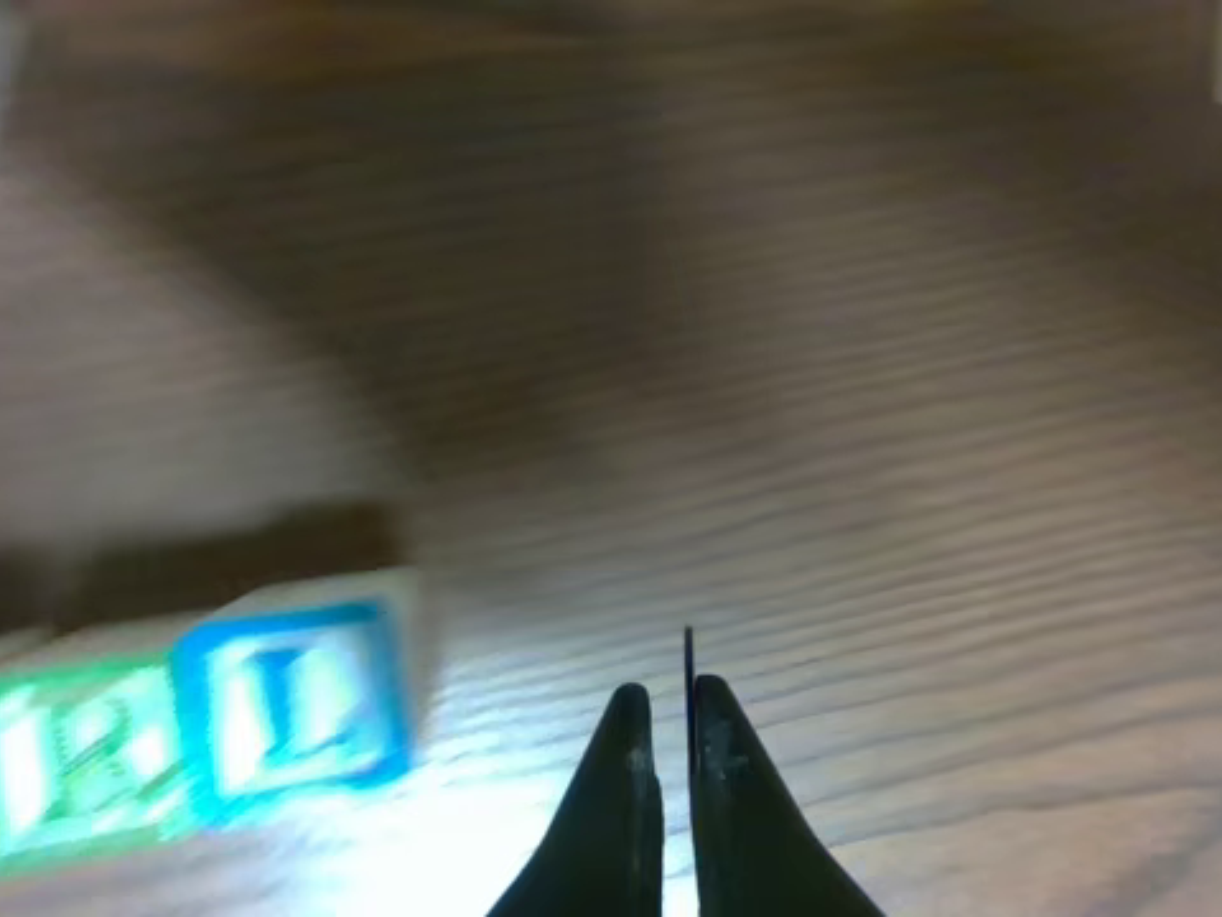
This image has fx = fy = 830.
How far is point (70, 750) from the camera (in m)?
0.12
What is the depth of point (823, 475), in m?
0.17
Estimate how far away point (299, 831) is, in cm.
15.0
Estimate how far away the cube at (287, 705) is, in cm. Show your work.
Actual span ≈ 3.1 cm
Opposite edges: (181, 721), (400, 689)
Span in pixels = √((400 − 181)² + (721 − 689)²) = 221 px
Depth = focal length × actual span / span in pixels = 830 × 3.1 / 221 = 11.6 cm
